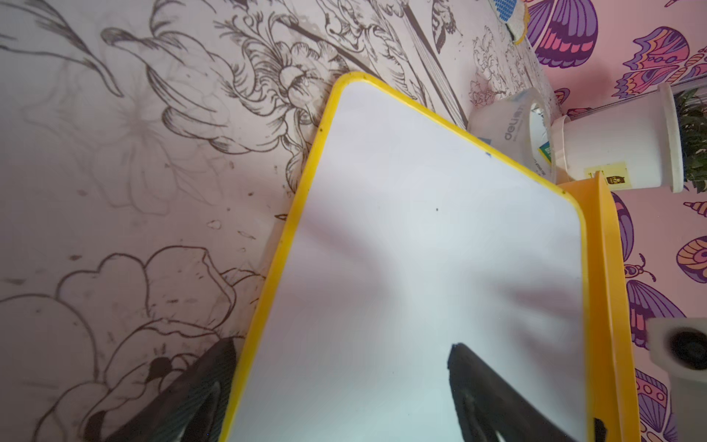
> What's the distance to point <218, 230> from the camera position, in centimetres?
It's 9.4 centimetres away.
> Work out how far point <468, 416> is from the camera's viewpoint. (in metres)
The depth is 0.083 metres.
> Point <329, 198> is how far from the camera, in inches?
That's 4.8 inches.
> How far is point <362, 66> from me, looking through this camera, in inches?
5.8 inches or so.
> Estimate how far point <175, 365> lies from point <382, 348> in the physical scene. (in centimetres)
~9.1 centimetres
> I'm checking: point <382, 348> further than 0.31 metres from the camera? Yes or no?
no
